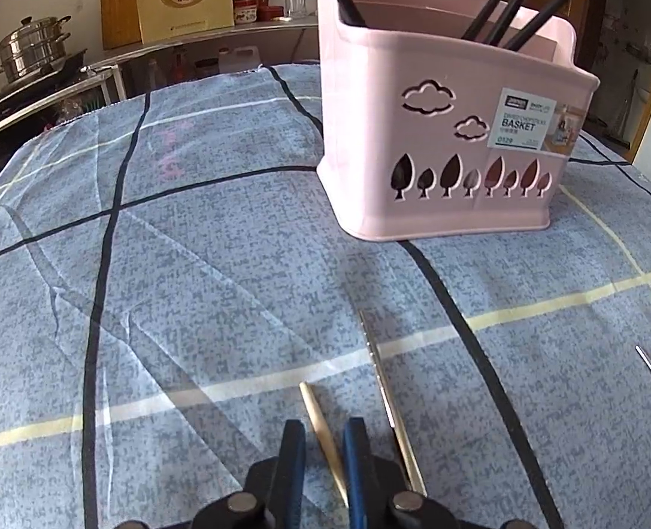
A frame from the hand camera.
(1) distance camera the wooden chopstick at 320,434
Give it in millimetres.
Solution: 117
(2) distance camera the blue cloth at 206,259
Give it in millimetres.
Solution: 182
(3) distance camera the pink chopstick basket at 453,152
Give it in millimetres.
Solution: 172
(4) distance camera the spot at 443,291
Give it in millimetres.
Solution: 167
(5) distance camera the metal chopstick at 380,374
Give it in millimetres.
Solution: 135
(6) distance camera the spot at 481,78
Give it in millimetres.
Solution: 144
